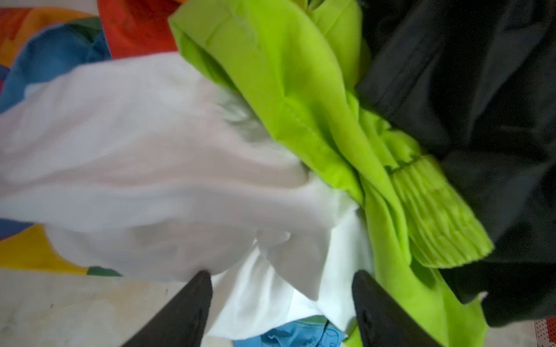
(1) For the cloth located at (313, 333), the stationary target, which direction must the black garment located at (460, 78) be moved horizontally in the image?
Solution: left
(2) How far should the black garment located at (460, 78) move left/right, up/down and forward/back, in the camera's frame, to reach where the green garment located at (282, 51) is? (in inches)
Solution: 2.7 in left, 0.5 in up, 0.1 in forward
(3) Quick one: is the green garment located at (282, 51) closer to the lens than the cloth located at (313, 333), or farther?
Solution: closer
(4) Toward the cloth located at (313, 333), does the black garment located at (460, 78) need to move up or down in the image?
Solution: down
